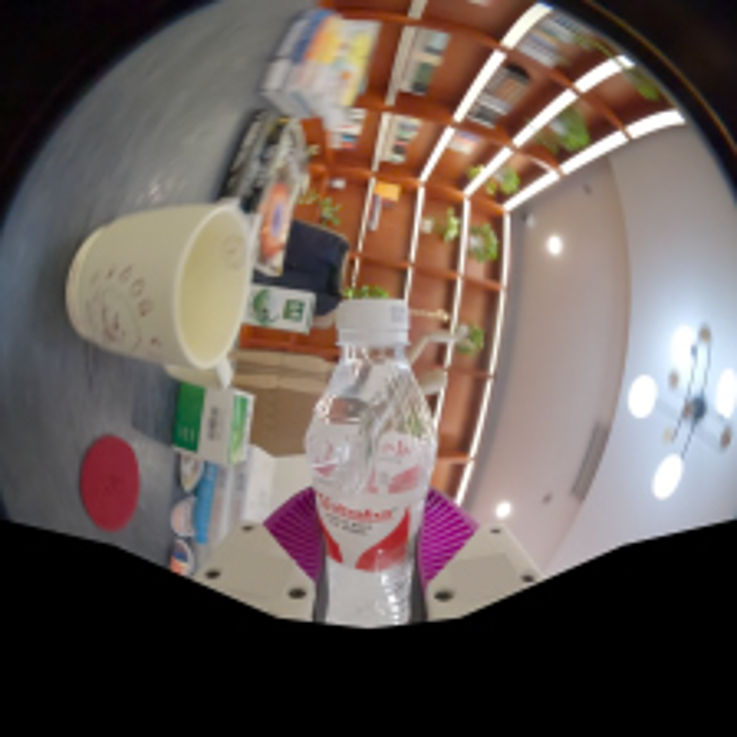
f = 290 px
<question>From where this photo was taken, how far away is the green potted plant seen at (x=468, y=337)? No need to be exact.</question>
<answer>2330 millimetres.</answer>
